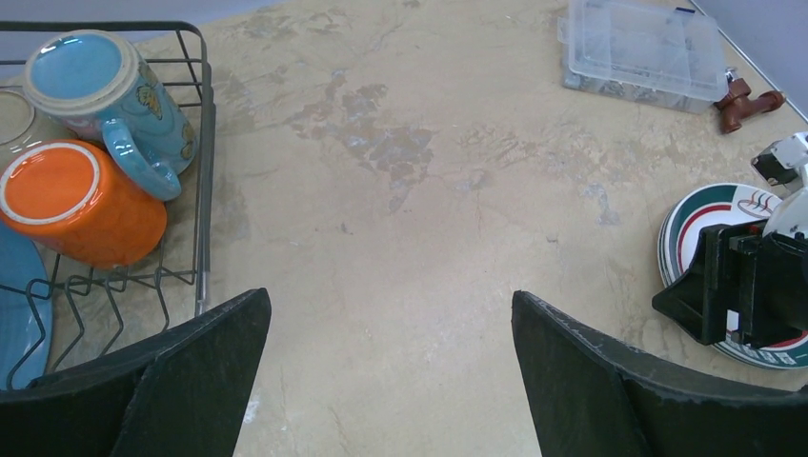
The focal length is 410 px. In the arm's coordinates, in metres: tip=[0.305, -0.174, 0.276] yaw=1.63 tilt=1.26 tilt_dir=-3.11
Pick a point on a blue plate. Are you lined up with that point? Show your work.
Blue plate: pixel (21, 261)
Spot straight below the gripper: (375, 369)
Offset right in the picture ≈ -0.326 m
Offset up in the picture ≈ 0.084 m
Picture right, in the arm's axes = (cos(yaw), sin(yaw)) = (cos(1.63), sin(1.63)) = (-0.059, 0.998)
Picture up, in the arm's axes = (-sin(yaw), cos(yaw)) = (-0.998, -0.059)
Move = offset right × picture right + offset up × picture up = -0.326 × (-0.059, 0.998) + 0.084 × (-0.998, -0.059) = (-0.065, -0.330) m
Goal = tip + move = (0.305, -0.174) + (-0.065, -0.330) = (0.240, -0.504) m
Distance to move = √((-0.065)² + (-0.330)²) = 0.336 m
Lined up (within 0.02 m)? 0.336 ≥ 0.02, so no
